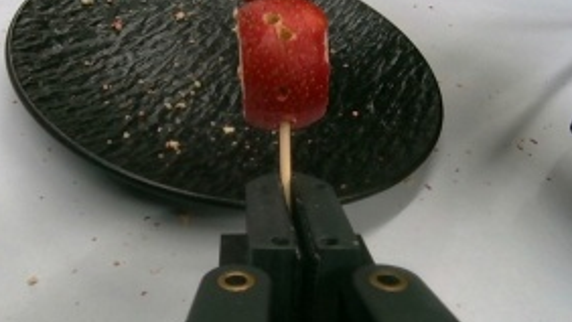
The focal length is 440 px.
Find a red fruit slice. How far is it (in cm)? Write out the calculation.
Location: (282, 25)
Opposite edges: (240, 64), (327, 60)
Apparent size = sqrt((327 - 240)^2 + (64 - 60)^2) = 87 px
True size: about 1.9 cm
Depth = focal length * true size / apparent size = 440 * 1.9 / 87 = 9.6 cm
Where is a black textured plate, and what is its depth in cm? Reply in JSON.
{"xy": [120, 41], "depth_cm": 22.2}
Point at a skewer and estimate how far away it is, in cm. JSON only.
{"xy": [284, 181], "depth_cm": 10.7}
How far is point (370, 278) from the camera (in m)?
0.07
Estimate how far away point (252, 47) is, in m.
0.09
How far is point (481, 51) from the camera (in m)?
0.31
